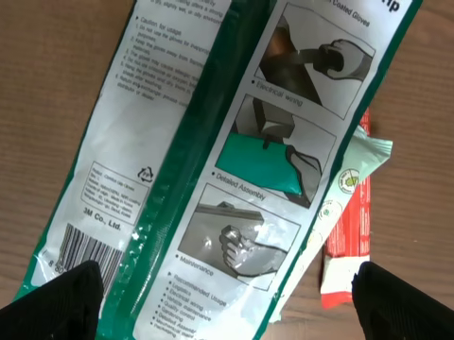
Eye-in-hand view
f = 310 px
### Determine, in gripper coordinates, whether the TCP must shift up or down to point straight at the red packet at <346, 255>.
down

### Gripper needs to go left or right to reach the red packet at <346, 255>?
right

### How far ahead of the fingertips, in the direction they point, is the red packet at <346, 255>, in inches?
2.8

